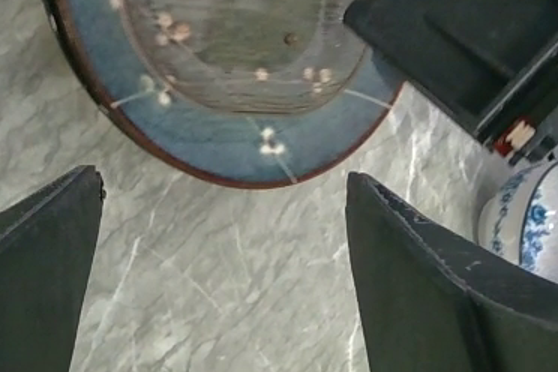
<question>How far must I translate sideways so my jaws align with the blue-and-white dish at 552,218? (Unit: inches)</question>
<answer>right 9.8 in</answer>
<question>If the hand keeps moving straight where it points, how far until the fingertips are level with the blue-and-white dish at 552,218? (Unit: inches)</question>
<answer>6.1 in</answer>
